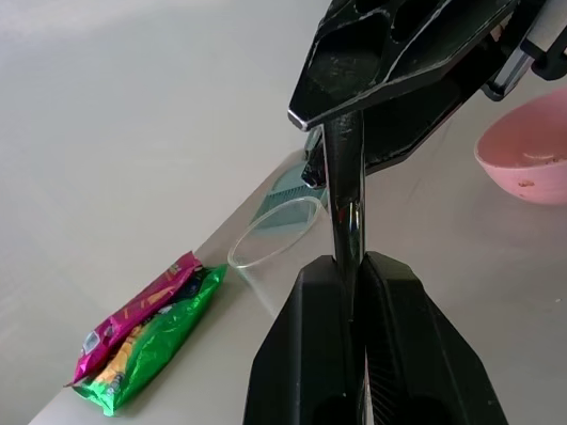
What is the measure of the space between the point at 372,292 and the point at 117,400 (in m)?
0.409

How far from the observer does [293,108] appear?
0.258 feet

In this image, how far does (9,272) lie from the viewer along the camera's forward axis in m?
0.630

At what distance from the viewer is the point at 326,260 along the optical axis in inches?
3.59

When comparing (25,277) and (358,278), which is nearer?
(358,278)

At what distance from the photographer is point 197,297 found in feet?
1.570

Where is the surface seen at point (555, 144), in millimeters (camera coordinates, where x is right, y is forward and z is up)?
(229, 343, 57)

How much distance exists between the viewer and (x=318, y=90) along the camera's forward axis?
7.7cm

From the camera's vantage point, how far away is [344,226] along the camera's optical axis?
88 millimetres

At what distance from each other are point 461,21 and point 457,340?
0.053 m

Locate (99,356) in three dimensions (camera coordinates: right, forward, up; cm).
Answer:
(-20.3, 46.7, -15.9)

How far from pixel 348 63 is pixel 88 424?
47.2cm

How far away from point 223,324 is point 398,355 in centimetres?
40.9

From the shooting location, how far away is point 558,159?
1.110 feet

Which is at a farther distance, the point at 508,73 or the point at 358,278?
the point at 508,73

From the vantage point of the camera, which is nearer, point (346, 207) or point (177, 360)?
point (346, 207)

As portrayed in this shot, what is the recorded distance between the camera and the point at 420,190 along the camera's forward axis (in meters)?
0.442

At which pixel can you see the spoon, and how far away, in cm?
[345,203], 8.7 cm
